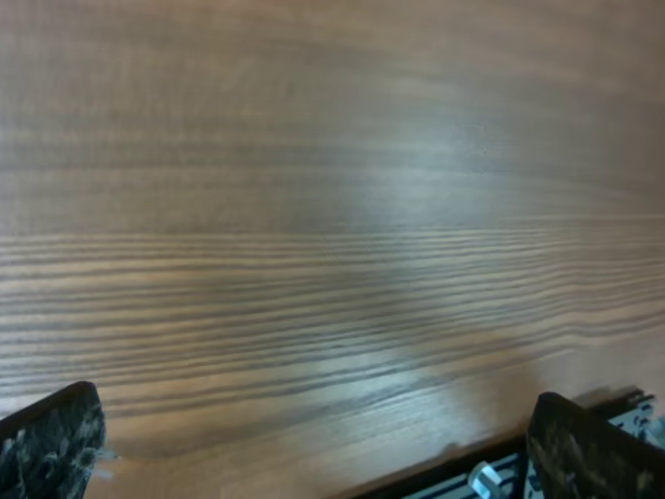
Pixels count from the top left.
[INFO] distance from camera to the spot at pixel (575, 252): 45.4 centimeters.
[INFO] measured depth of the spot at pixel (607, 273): 49.0 centimeters.
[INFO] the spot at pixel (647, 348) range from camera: 56.6 centimeters.
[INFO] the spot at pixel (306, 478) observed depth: 34.8 centimeters.
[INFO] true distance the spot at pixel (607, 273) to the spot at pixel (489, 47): 29.0 centimeters.
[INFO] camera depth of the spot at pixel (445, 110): 34.1 centimeters.
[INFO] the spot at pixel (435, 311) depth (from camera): 37.8 centimeters.
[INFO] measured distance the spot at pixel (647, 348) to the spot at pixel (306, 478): 47.1 centimeters.
